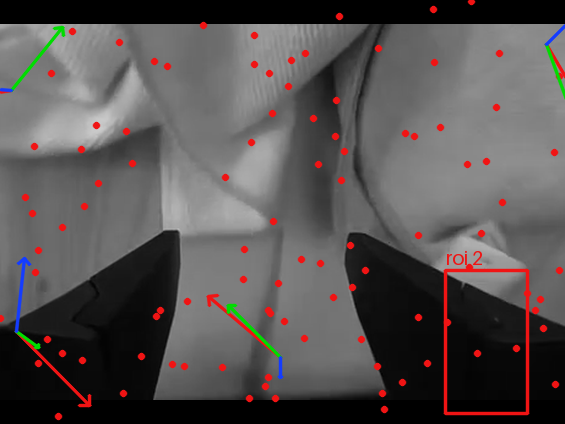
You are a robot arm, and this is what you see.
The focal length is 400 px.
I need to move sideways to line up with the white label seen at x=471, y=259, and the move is 0.096 metres to the right.
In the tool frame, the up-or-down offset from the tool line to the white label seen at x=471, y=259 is 0.037 metres down.
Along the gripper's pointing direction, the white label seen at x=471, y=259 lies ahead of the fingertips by 0.058 metres.
